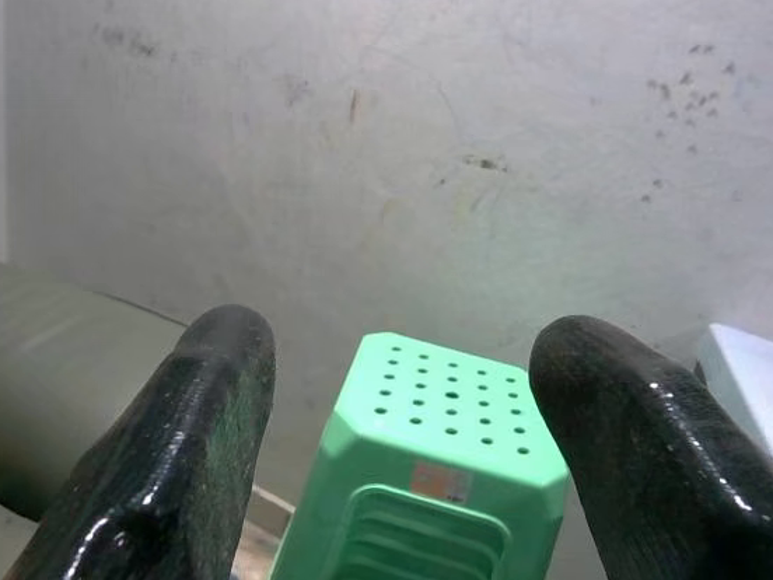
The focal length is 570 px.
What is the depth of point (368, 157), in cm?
88.8
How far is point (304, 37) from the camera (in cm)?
88.0
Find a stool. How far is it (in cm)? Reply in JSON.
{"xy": [451, 503], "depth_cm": 59.7}
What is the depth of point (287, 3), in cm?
87.8
